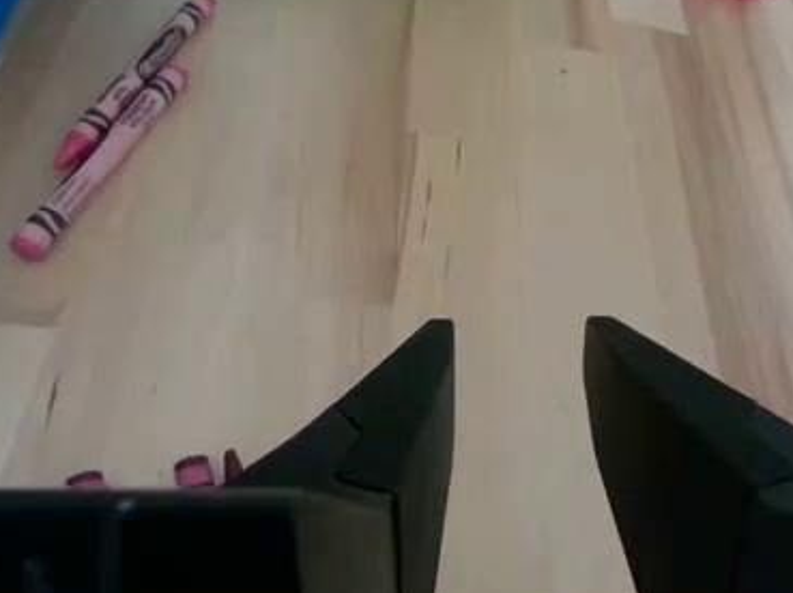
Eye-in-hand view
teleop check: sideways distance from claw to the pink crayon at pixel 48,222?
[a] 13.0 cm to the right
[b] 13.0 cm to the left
b
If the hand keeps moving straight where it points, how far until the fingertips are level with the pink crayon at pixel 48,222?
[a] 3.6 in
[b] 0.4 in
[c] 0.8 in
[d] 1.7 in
a
